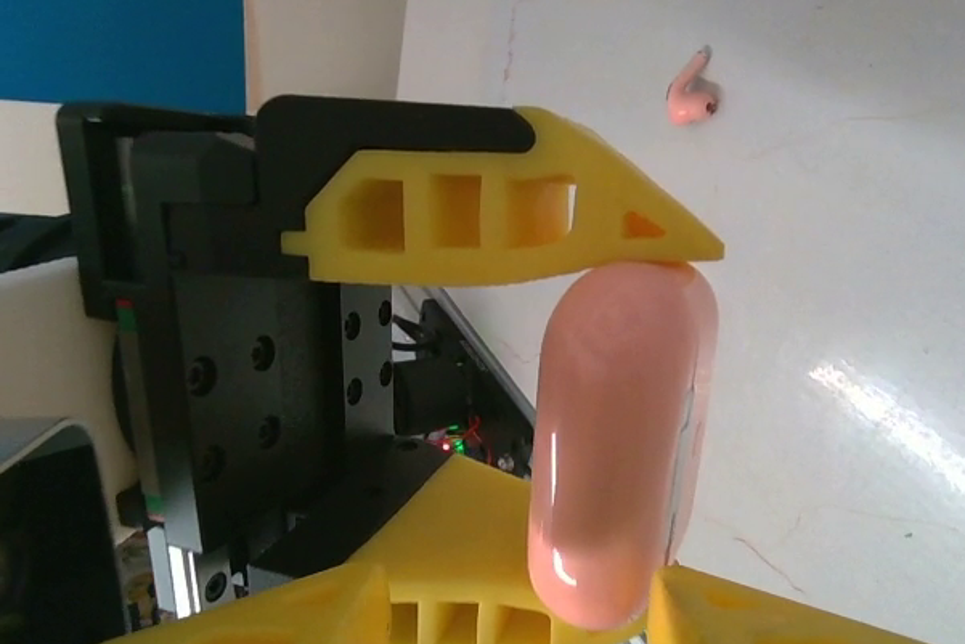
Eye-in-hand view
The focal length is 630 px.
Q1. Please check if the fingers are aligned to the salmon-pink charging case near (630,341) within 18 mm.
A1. No

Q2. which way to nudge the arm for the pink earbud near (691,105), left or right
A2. With respect to the fingers, the pink earbud near (691,105) is located on the right.

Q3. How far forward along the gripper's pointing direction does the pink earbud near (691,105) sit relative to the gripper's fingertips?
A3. Counting only the direction the gripper points, the pink earbud near (691,105) is ahead of the jaw tips by 23.9 cm.

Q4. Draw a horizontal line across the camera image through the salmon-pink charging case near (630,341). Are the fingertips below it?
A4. Yes.

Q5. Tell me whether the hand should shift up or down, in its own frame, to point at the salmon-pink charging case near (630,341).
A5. In the gripper's frame, the vertical direction toward the salmon-pink charging case near (630,341) is up.

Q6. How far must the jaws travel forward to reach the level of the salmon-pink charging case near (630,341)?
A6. Only counting the approach direction, the salmon-pink charging case near (630,341) is forward of the fingertip plane by 0.9 cm.

